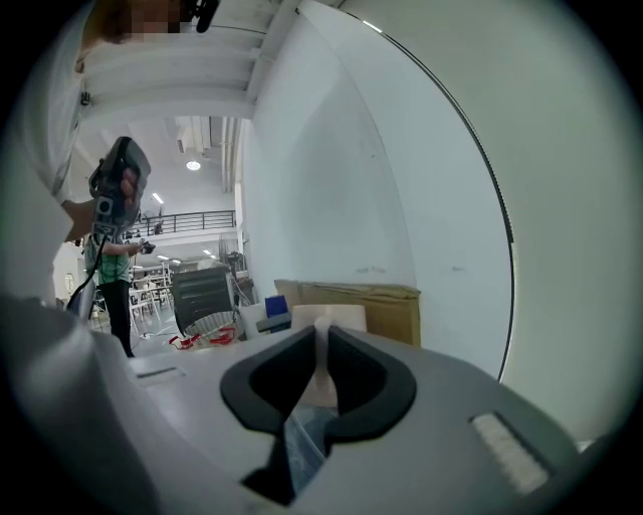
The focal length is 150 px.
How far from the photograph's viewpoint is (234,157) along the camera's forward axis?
4317 millimetres

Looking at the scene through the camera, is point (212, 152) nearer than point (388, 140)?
No

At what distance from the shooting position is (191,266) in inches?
195.64

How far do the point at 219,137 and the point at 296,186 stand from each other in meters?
6.14

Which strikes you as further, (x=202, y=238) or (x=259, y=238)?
(x=202, y=238)

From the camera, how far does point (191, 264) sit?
16.347ft

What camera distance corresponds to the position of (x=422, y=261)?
0.507 feet

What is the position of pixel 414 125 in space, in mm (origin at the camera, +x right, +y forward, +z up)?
(106, 130, 151)

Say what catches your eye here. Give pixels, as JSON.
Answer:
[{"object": "thin cup wall", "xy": [346, 316]}]

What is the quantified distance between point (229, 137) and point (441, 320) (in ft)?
19.09

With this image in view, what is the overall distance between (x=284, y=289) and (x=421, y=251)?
1.464ft

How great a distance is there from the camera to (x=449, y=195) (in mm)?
121

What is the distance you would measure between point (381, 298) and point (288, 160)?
1.763ft

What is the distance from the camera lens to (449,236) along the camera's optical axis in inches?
4.99

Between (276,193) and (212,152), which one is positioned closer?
(276,193)

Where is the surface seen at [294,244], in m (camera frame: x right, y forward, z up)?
(-0.099, 0.505, 0.030)

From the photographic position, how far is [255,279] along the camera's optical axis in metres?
1.58

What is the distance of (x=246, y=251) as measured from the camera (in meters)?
1.83
